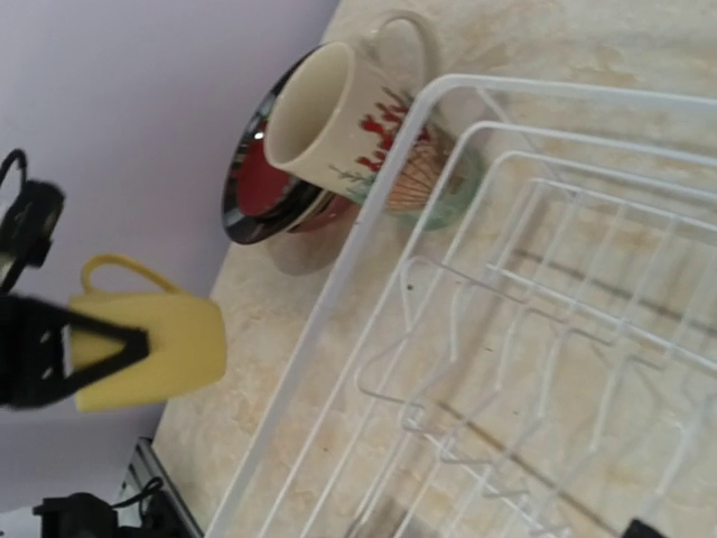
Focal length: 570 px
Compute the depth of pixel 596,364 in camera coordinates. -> ~30.0 centimeters
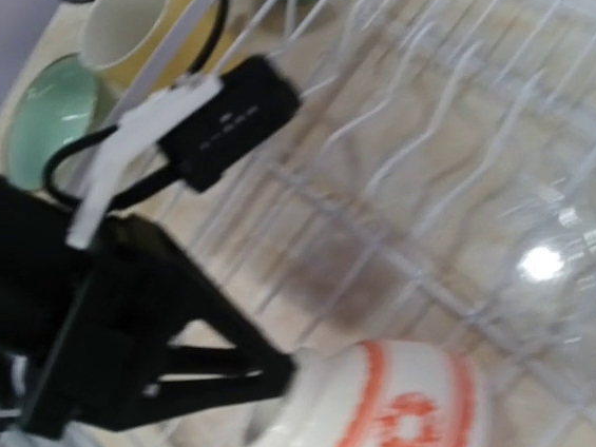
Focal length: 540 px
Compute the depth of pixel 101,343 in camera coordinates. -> ~15.1 centimeters
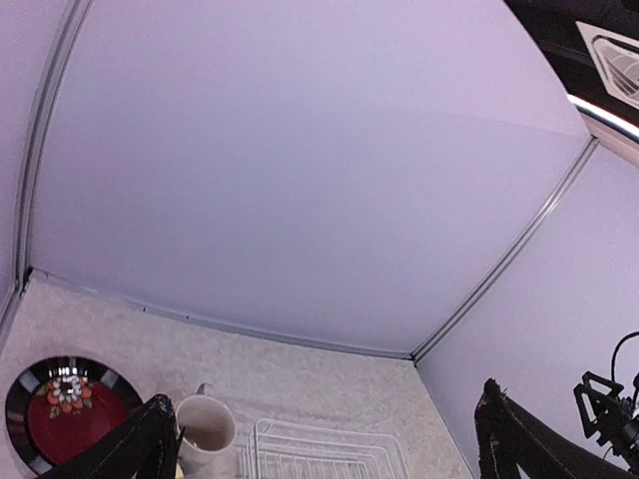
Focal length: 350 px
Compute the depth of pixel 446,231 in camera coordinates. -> ~84.3 centimeters
